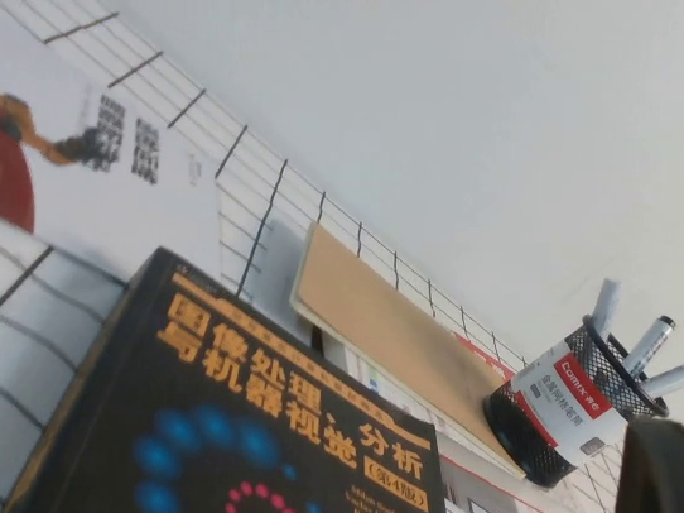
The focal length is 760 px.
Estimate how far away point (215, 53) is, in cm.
68.0
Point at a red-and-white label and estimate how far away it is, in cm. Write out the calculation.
Position in the image: (558, 397)
Opposite edges: (533, 362), (599, 449)
Size in pixels = sqrt((599 - 533)**2 + (449 - 362)**2) = 109 px
Real size ~ 7.4 cm
Depth = focal length * real size / size in pixels = 760 * 7.4 / 109 = 51.6 cm
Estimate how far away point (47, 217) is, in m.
0.383
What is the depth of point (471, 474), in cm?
52.3
